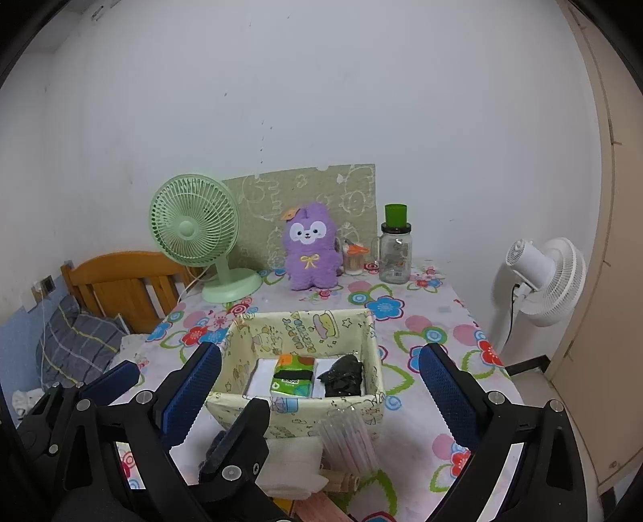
The camera sees the point at (412, 160) at a depth of 58.4 cm.
The range from the camera to the point at (234, 358) is 30.9 cm.
In this image, the depth of the point at (443, 142) is roughly 55.2 cm.
The Euclidean distance from the point at (418, 114) to the point at (484, 147) measures 22.6 cm.
A string stretched from the point at (316, 74) to the point at (412, 160) would measure 34.9 cm.
